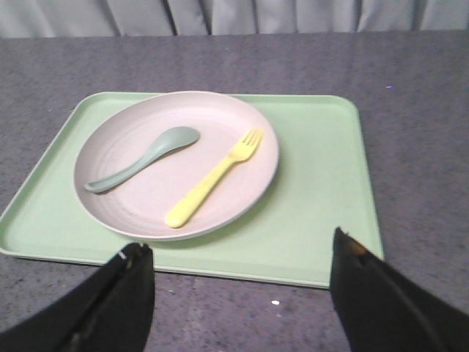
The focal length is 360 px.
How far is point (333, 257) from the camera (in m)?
0.11
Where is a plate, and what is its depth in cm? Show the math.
Location: (133, 209)
Edge pixels: (76, 192), (276, 139)
Apparent size = √((276 − 76)² + (192 − 139)²) = 207 px
Physical size ≈ 21.7 cm
Depth = focal length × physical size ÷ apparent size = 360 × 21.7 ÷ 207 = 37.7 cm
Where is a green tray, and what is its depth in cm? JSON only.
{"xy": [279, 242], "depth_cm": 34.2}
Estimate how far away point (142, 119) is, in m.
0.47
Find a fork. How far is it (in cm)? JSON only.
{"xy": [245, 148], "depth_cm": 42.3}
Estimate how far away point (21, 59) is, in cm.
65.5
